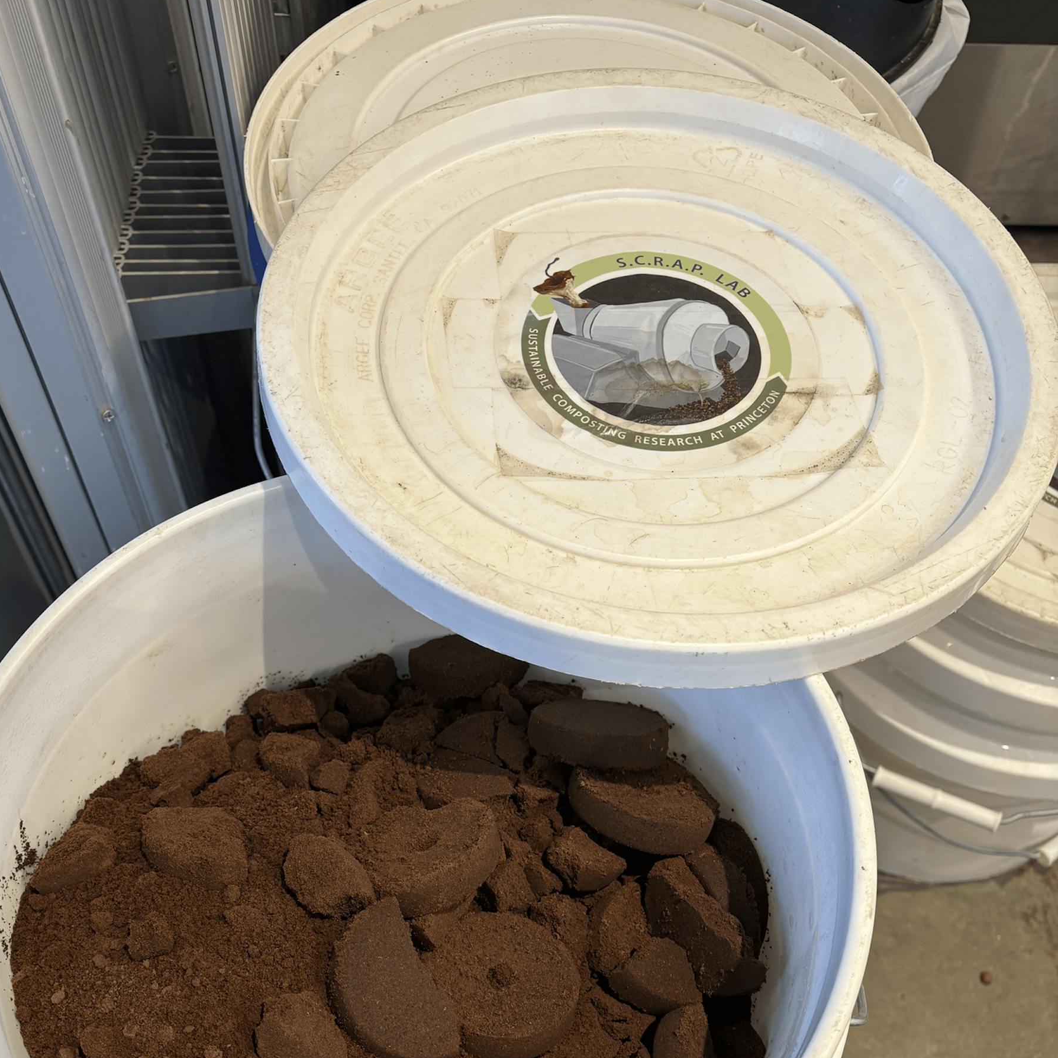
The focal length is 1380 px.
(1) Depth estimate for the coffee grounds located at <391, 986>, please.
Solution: 0.498 m from the camera.
